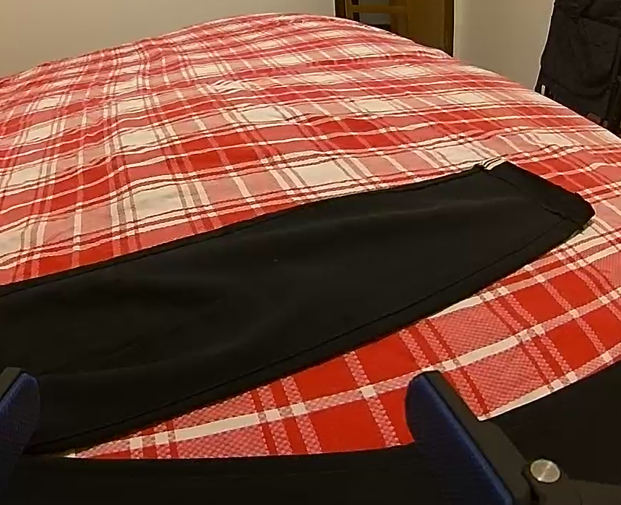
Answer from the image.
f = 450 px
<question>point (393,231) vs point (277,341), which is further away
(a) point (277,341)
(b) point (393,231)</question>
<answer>b</answer>
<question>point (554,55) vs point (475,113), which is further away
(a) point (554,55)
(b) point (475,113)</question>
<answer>a</answer>
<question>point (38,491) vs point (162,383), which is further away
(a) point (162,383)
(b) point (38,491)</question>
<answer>a</answer>
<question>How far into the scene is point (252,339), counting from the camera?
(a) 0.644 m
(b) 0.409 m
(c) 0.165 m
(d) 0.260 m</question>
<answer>d</answer>
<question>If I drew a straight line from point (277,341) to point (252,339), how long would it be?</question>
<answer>0.015 m</answer>
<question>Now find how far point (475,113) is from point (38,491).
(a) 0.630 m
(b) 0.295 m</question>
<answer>a</answer>
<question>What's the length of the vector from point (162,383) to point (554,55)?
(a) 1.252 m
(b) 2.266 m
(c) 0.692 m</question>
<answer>b</answer>
